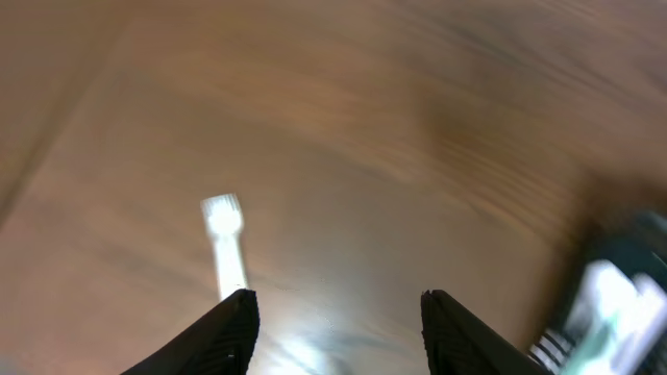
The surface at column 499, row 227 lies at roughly 400 mm from the camera.
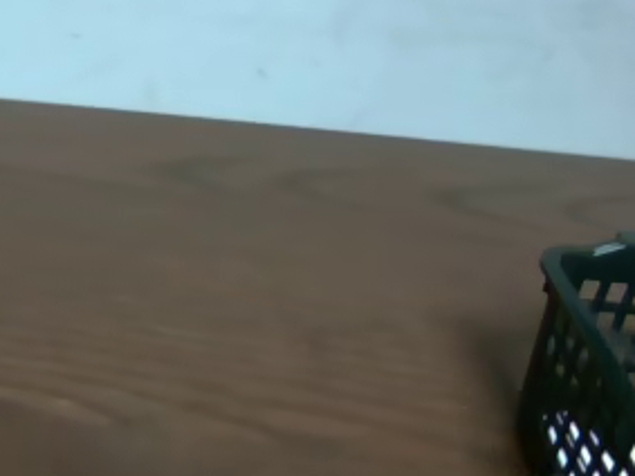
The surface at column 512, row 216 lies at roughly 546 mm from the camera.
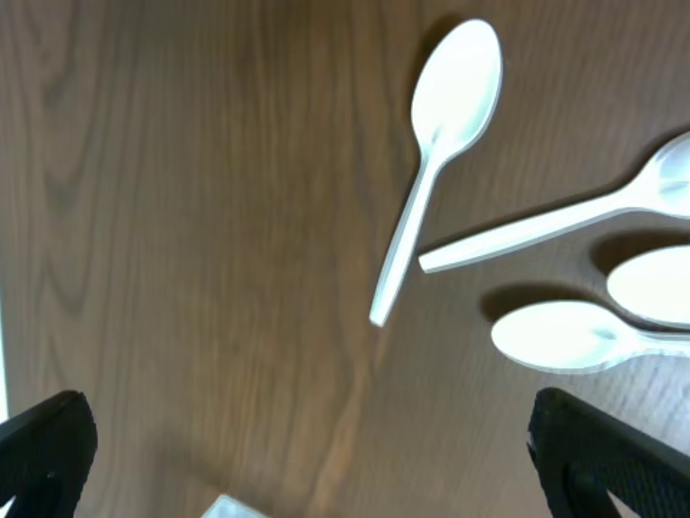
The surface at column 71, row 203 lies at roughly 342 mm from the camera.
